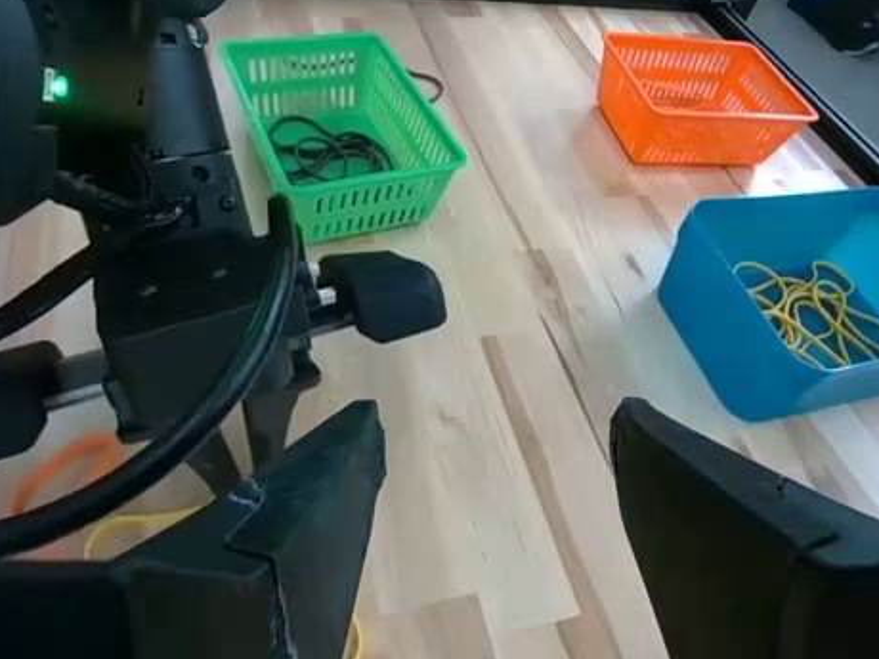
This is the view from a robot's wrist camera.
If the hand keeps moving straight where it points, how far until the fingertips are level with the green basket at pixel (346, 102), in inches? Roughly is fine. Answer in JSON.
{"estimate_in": 16}

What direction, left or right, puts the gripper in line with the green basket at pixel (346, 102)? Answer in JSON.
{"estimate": "left"}

